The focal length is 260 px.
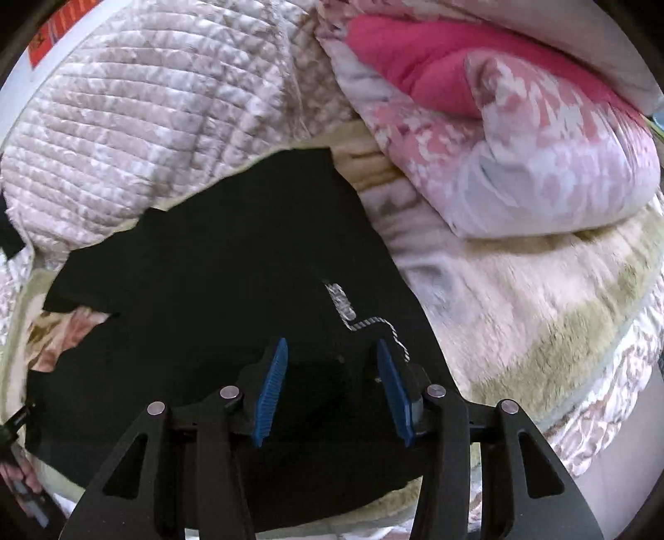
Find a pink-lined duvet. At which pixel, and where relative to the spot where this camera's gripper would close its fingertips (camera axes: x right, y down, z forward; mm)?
(498, 146), offset (98, -115, -17)

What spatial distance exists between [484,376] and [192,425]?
0.150 meters

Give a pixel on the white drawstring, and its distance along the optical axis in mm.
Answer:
(373, 322), 144 mm

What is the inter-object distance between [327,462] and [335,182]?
23.7cm

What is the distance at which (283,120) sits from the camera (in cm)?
38.2

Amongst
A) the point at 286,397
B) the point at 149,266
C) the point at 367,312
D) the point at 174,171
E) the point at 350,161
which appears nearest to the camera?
the point at 286,397

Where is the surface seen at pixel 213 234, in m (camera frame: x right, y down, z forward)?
(-0.121, -0.046, 0.243)

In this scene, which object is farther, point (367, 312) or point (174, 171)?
point (174, 171)

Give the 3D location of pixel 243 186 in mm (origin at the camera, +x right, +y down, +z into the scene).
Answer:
(-105, -111, 283)

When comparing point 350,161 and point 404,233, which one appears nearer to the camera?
point 404,233

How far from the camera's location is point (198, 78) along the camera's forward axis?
0.275 m

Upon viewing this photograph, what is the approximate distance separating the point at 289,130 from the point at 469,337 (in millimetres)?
434

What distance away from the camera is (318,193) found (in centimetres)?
23.8

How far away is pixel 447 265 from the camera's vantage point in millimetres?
180

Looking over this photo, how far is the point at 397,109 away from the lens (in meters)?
0.273

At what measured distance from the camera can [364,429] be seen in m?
0.111

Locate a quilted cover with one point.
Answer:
(124, 125)

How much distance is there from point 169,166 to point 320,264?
1.257 feet

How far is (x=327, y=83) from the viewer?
0.350m

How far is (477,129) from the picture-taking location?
18.3cm
